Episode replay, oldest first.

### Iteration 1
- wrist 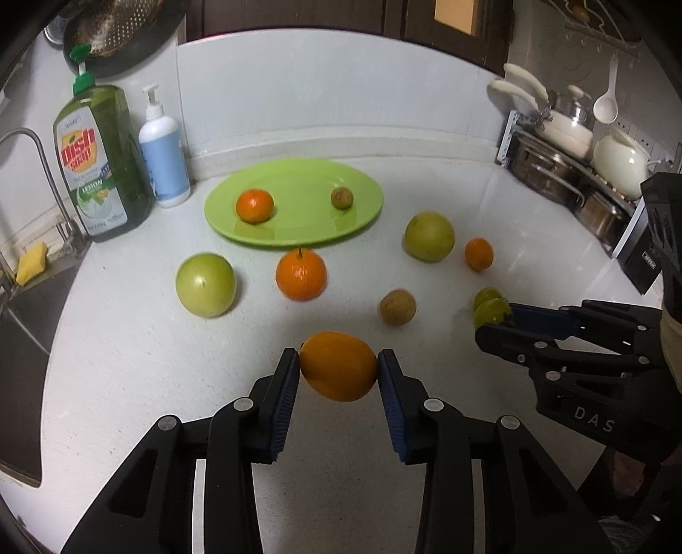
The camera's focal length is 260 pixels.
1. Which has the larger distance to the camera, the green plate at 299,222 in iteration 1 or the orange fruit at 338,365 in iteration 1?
the green plate

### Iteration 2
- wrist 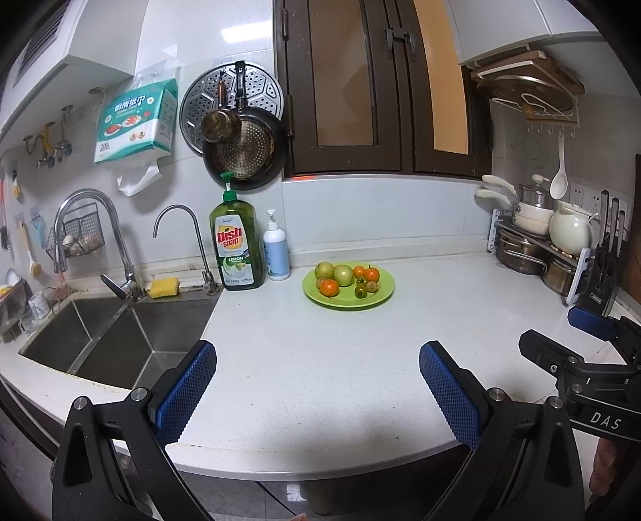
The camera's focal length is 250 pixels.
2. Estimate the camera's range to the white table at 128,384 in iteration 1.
5.7 in
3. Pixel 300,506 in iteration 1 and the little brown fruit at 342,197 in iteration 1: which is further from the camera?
the little brown fruit at 342,197 in iteration 1
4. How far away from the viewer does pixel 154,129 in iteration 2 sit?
16.6 in
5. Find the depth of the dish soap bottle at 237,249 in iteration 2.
22.1 in
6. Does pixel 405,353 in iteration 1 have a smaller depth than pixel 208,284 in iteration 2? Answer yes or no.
yes
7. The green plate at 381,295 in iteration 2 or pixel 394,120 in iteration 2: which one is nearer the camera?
the green plate at 381,295 in iteration 2
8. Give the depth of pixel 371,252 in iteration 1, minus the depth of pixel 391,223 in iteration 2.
-17.6 in
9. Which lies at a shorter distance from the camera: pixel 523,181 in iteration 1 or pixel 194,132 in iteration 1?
pixel 194,132 in iteration 1
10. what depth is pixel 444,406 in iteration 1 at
2.9 in
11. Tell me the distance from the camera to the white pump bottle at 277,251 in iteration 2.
24.0 in
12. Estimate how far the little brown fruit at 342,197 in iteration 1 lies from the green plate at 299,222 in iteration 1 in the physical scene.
2.2 in
